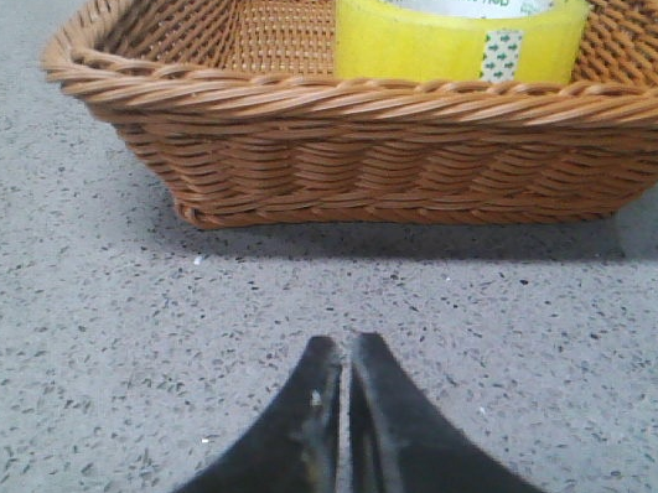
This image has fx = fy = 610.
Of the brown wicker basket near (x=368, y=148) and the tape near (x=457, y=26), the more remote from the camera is the tape.
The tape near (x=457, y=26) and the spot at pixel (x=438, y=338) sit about 12 centimetres from each other.
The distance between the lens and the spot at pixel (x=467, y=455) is 7 centimetres.
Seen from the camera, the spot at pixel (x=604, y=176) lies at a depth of 21 centimetres.
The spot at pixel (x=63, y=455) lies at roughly 15 centimetres from the camera.
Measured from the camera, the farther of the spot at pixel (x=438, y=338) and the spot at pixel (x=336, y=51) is the spot at pixel (x=336, y=51).
